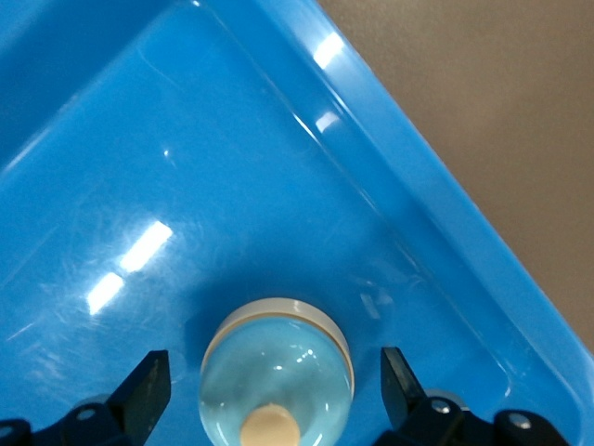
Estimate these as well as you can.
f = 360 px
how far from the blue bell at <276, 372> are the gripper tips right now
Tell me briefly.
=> 1.6 in from the fingertips.
